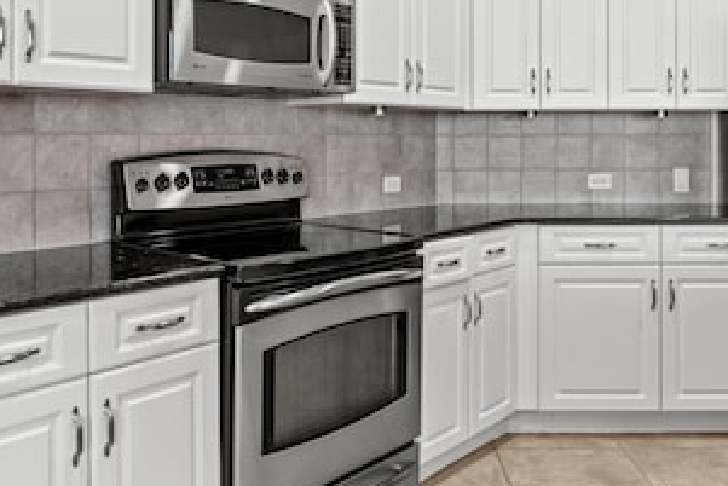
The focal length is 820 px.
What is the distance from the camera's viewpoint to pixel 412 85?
3340 mm

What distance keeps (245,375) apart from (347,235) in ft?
2.34

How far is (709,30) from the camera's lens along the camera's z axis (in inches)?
144

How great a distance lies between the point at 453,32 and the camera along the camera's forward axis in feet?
11.6

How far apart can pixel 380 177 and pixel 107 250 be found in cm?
156

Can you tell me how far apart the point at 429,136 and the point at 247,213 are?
132 cm

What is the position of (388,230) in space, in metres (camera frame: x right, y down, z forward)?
(0.08, -0.05, 2.85)

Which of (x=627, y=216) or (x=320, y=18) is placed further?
(x=627, y=216)

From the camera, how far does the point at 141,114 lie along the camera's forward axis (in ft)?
8.74

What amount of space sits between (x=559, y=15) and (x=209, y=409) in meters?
2.47

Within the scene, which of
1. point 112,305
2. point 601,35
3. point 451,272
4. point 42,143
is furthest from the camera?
point 601,35

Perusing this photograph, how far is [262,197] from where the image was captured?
2.97 m

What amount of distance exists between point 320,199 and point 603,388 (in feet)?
4.75

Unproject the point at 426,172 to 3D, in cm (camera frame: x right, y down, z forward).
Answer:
(30, -35, 396)

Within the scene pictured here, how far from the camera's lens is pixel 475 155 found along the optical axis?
402cm

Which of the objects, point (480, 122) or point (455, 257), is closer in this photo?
point (455, 257)

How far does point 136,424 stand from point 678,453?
2355 mm

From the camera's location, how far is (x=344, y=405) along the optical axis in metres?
2.54

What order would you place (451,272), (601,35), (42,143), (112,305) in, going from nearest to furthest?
1. (112,305)
2. (42,143)
3. (451,272)
4. (601,35)

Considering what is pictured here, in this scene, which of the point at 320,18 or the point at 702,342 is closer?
the point at 320,18

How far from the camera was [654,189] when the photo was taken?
403cm

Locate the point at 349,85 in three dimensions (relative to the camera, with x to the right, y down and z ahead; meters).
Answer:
(-0.05, -0.58, 2.95)

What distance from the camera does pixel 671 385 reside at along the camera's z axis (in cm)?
359
